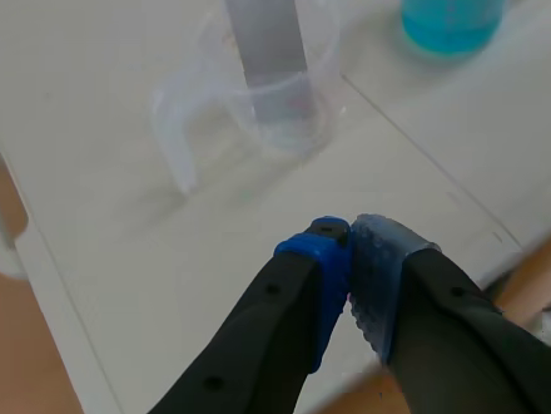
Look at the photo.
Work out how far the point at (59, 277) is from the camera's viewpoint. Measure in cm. 34
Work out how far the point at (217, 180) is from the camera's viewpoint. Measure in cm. 35
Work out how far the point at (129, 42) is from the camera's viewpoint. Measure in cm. 45
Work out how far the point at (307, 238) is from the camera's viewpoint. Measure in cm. 10
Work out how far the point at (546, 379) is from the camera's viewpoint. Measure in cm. 6
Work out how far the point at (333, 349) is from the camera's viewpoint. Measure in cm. 28
